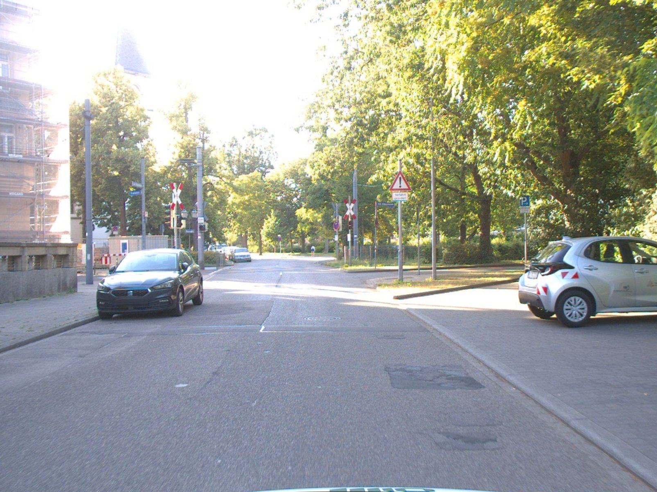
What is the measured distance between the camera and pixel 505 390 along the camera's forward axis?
7017 millimetres

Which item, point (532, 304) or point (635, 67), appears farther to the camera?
point (532, 304)

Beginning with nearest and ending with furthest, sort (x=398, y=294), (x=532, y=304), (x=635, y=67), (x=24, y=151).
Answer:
(x=635, y=67) < (x=532, y=304) < (x=398, y=294) < (x=24, y=151)

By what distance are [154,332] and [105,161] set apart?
157 feet

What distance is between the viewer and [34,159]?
38.0 metres

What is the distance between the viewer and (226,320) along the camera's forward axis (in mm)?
13628

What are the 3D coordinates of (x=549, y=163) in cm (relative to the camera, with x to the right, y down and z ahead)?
(871, -309, 2585)

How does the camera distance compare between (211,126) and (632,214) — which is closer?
(632,214)

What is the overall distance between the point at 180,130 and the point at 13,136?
70.9 ft

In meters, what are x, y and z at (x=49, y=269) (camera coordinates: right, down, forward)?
(-8.17, 0.66, 19.67)

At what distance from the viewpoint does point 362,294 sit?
20.5 metres

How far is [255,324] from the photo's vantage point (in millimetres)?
12775

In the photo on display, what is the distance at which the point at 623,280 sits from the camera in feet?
37.2

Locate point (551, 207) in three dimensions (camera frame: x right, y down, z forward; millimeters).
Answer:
(8629, -1408, 25409)

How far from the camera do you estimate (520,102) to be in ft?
54.0

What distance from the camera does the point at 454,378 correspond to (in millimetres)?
7652

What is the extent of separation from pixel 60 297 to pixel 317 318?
948 cm

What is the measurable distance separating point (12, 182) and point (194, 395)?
35305 mm

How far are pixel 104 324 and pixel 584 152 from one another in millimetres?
18433

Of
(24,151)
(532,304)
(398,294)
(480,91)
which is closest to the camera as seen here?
(532,304)

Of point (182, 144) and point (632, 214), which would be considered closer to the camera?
point (632, 214)

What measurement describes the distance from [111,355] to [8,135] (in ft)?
108

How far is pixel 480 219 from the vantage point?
122 ft
